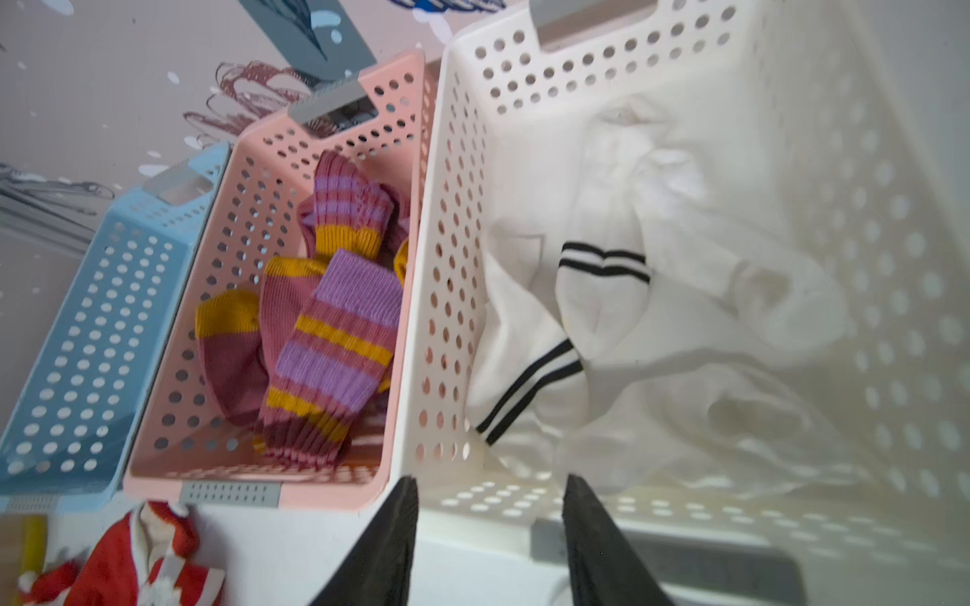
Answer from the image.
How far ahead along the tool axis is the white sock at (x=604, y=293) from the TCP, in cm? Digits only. 12.7
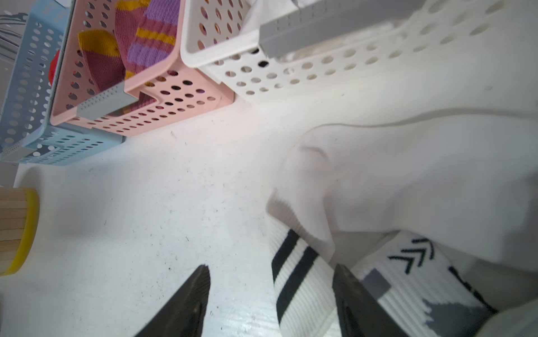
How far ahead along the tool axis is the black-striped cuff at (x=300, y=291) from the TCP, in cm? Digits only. 1.9
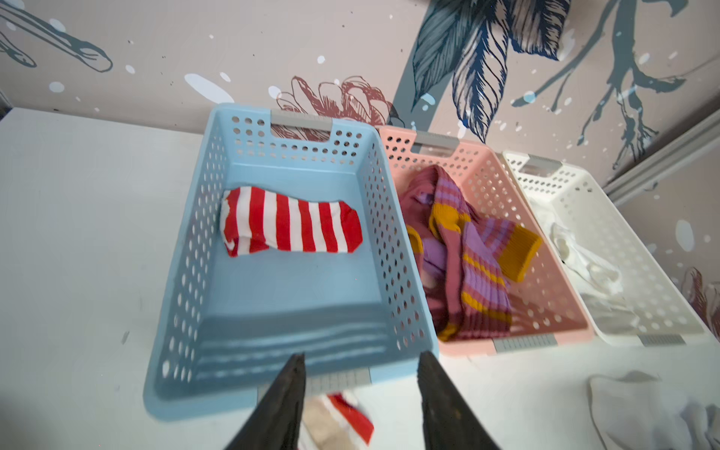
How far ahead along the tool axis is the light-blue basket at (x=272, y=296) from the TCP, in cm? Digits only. 15.2
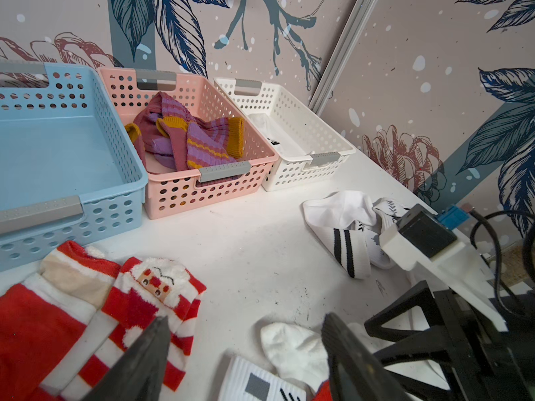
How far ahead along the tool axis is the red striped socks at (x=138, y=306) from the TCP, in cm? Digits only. 8.5
